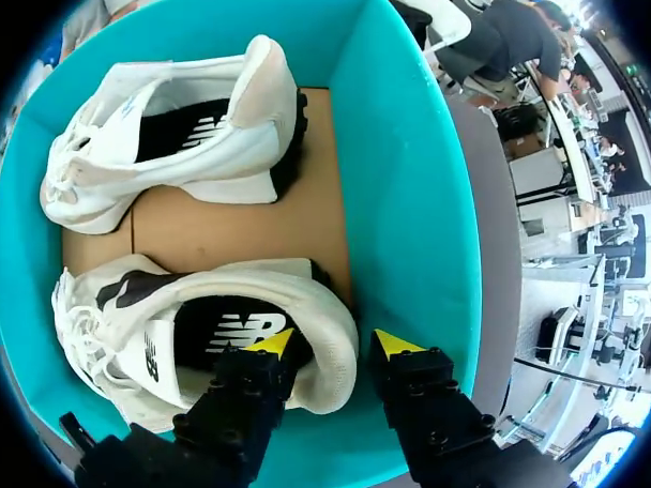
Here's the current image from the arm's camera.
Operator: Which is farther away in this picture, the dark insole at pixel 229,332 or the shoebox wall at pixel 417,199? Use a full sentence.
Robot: Out of the dark insole at pixel 229,332 and the shoebox wall at pixel 417,199, the one further from the camera is the dark insole.
